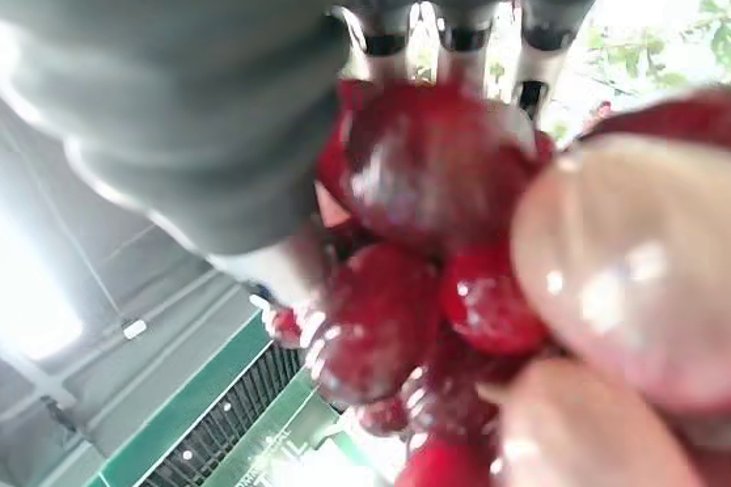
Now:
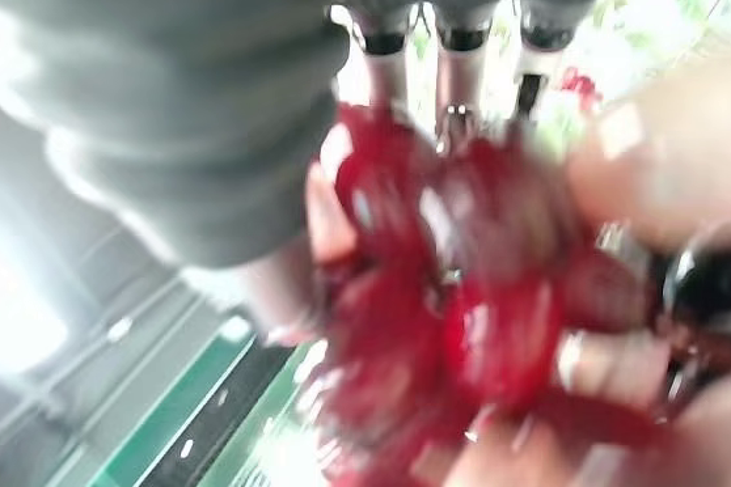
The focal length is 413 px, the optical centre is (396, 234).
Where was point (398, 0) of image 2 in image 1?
on the gripper
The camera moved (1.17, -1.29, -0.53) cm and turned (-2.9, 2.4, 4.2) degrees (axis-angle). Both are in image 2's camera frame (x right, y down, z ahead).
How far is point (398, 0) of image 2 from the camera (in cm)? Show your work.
Match in image 1: it moves with the camera, so can't triangulate
Depth: about 12.3 cm
